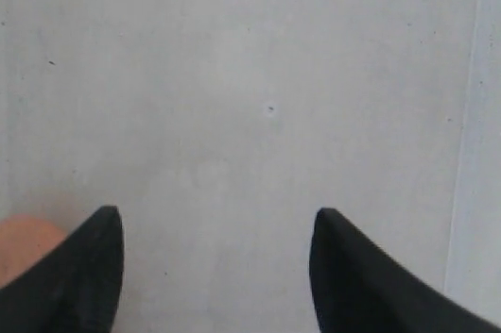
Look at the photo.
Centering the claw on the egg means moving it 80 mm to the left and 38 mm down.
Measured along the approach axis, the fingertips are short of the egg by 53 mm.
